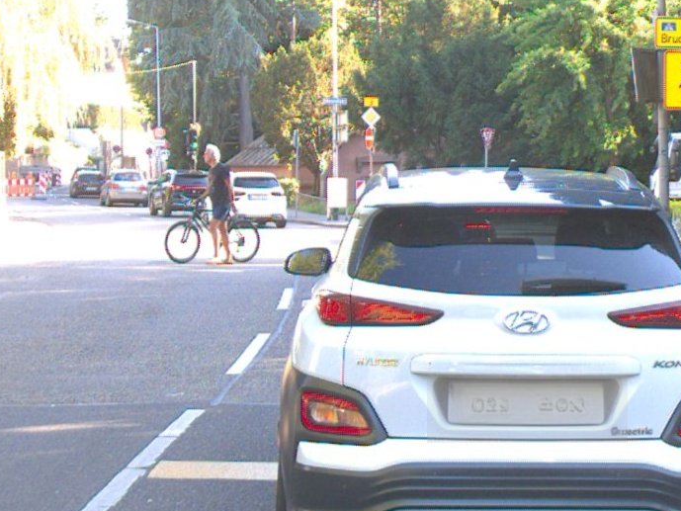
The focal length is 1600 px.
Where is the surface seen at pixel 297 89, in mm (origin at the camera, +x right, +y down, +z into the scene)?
(-1805, -6637, 66906)

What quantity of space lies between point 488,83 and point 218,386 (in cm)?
4787

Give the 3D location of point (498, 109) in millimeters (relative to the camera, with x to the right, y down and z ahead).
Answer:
(5955, -5260, 59684)

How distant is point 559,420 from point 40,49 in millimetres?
28679

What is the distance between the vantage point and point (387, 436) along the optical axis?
5.41 metres

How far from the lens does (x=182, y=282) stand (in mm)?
22110

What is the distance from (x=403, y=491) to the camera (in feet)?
17.9

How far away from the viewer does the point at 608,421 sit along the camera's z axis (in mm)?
5465

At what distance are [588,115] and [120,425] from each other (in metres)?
48.4

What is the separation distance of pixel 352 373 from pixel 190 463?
333 centimetres

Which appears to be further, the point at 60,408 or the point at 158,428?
the point at 60,408

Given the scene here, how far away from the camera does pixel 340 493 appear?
18.1ft

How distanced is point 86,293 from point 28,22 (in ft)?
41.9

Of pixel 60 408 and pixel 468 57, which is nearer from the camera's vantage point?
pixel 60 408

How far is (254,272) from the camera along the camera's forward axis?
24296 mm

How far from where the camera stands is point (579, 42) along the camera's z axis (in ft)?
188

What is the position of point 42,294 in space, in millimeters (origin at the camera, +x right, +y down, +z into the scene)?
(-3768, 458, 20639)

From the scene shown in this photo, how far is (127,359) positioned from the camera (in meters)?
13.7

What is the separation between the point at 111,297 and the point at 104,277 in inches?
107

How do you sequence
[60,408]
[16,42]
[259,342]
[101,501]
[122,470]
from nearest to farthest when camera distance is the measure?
1. [101,501]
2. [122,470]
3. [60,408]
4. [259,342]
5. [16,42]

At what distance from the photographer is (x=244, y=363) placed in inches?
516

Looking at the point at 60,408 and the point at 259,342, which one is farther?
the point at 259,342

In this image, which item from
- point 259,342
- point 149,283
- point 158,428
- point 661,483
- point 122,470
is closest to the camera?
point 661,483
